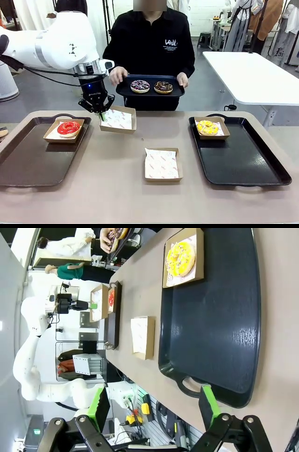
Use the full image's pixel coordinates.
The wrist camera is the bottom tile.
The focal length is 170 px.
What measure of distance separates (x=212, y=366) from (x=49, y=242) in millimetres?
2600

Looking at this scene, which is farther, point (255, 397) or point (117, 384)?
point (117, 384)

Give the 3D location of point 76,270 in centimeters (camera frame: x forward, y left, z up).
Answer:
(244.7, 121.7, 121.6)

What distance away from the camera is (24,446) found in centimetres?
226.0

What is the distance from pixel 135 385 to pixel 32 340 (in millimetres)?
661

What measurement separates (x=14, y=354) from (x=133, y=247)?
336.0 cm

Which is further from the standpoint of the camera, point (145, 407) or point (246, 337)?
point (145, 407)

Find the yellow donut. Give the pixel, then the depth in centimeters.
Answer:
(181, 258), 35.9 centimeters

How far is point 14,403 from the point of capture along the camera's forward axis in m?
2.636

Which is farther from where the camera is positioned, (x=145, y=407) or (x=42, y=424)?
(x=42, y=424)

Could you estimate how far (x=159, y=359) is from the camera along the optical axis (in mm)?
468

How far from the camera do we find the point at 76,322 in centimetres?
394.2

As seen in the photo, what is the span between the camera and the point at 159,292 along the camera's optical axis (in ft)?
1.735

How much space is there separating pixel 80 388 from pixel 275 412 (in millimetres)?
986

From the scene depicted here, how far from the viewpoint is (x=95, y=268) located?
104.51 inches

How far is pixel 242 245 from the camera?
0.806 ft

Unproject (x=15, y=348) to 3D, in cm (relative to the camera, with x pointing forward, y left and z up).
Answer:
(305.7, 313.2, -9.8)

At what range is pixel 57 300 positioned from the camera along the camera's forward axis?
0.612m
